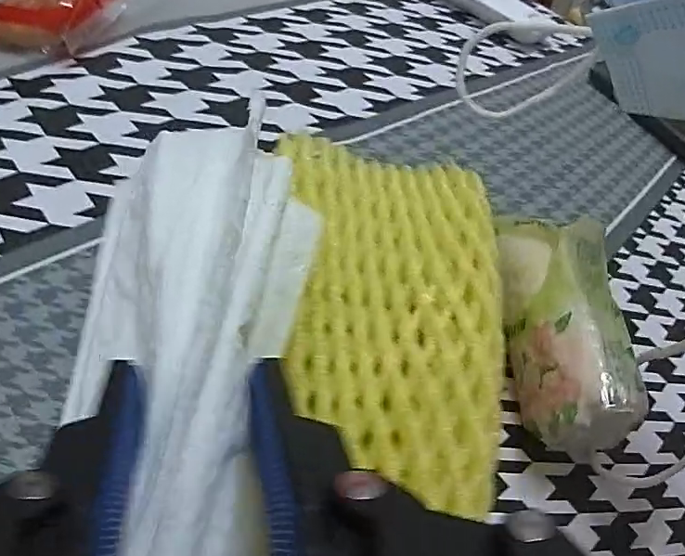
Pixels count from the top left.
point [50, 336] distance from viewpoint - 6.0 in
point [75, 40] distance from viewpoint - 9.4 in
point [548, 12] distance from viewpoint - 17.0 in
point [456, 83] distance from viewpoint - 11.9 in
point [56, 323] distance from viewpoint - 6.1 in
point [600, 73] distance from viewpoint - 13.4 in
